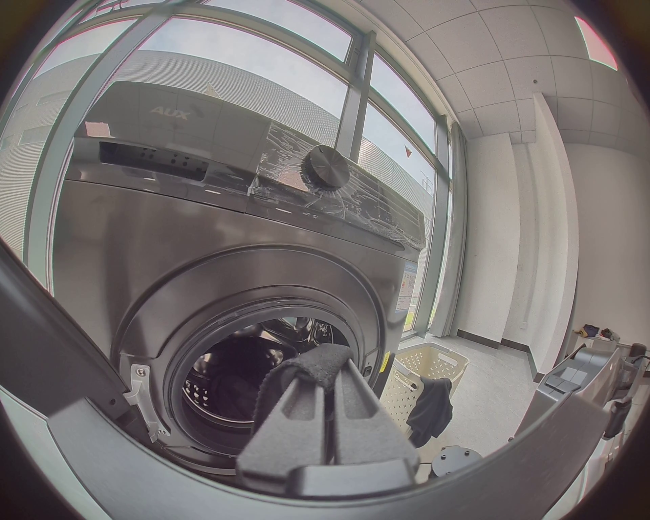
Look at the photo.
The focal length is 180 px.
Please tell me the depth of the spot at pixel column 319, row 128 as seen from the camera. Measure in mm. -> 935mm.
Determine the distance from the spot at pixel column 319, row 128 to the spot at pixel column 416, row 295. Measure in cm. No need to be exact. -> 175cm.
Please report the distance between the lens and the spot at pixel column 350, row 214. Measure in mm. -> 233mm.
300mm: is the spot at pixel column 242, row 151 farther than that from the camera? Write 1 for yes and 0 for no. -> 0
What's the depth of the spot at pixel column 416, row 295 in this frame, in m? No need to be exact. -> 1.73m.
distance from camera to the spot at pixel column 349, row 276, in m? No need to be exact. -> 0.26m.
